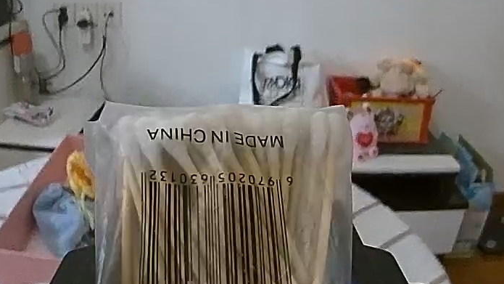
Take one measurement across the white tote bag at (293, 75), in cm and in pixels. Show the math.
Real size ≈ 28.2 cm
Edges: (242, 73), (323, 77)
Apparent size = √((323 − 242)² + (77 − 73)²) = 81 px
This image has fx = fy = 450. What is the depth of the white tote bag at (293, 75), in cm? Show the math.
Depth = focal length × real size / apparent size = 450 × 28.2 / 81 = 156.7 cm
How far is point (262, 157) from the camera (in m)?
0.091
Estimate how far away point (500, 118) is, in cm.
169.7
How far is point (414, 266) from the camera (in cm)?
42.2
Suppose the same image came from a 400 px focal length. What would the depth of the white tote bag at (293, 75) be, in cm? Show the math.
Depth = focal length × real size / apparent size = 400 × 28.2 / 81 = 139.3 cm
